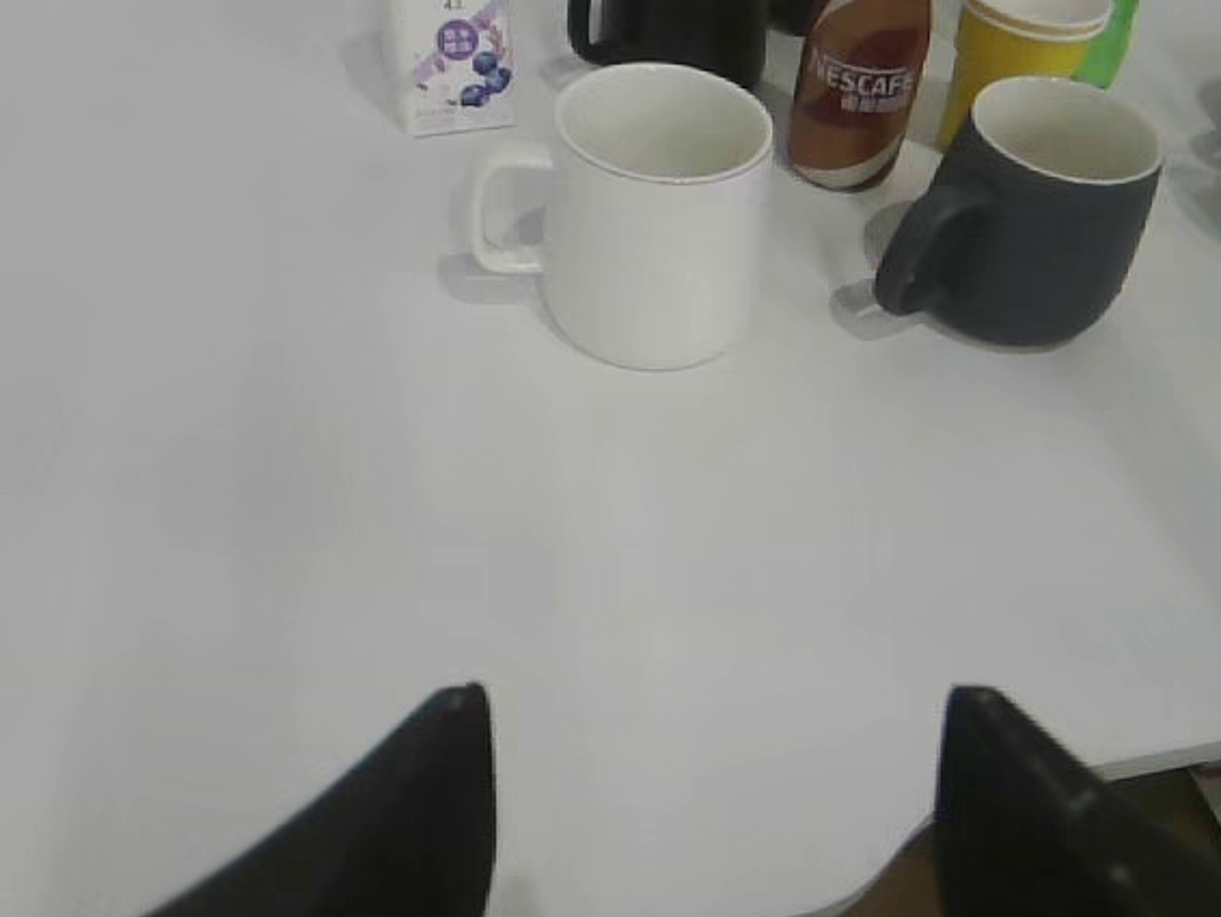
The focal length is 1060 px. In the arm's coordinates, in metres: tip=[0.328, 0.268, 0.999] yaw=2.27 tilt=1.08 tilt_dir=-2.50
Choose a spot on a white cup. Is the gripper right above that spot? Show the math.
White cup: at (650, 255)
Going straight down, the gripper lands: below the image
Offset right in the image ≈ -0.006 m
Offset up in the image ≈ 0.254 m
Image right, in the arm's axes = (cos(yaw), sin(yaw)) = (cos(2.27), sin(2.27)) = (-0.644, 0.765)
Image up, in the arm's axes = (-sin(yaw), cos(yaw)) = (-0.765, -0.644)
Move = offset right × image right + offset up × image up = -0.006 × (-0.644, 0.765) + 0.254 × (-0.765, -0.644) = (-0.190, -0.168) m
New position = tip + move = (0.328, 0.268) + (-0.190, -0.168) = (0.138, 0.100) m
Distance to move = √((-0.190)² + (-0.168)²) = 0.254 m
Lined up (within 0.02 m)? 0.254 ≥ 0.02, so no
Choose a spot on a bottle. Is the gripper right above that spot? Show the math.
Bottle: at (866, 50)
Going straight down, the gripper lands: below the image
Offset right in the image ≈ 0.083 m
Offset up in the image ≈ 0.392 m
Image right, in the arm's axes = (cos(yaw), sin(yaw)) = (cos(2.27), sin(2.27)) = (-0.644, 0.765)
Image up, in the arm's axes = (-sin(yaw), cos(yaw)) = (-0.765, -0.644)
Move = offset right × image right + offset up × image up = 0.083 × (-0.644, 0.765) + 0.392 × (-0.765, -0.644) = (-0.353, -0.189) m
New position = tip + move = (0.328, 0.268) + (-0.353, -0.189) = (-0.025, 0.079) m
Distance to move = √((-0.353)² + (-0.189)²) = 0.400 m
Lined up (within 0.02 m)? 0.400 ≥ 0.02, so no
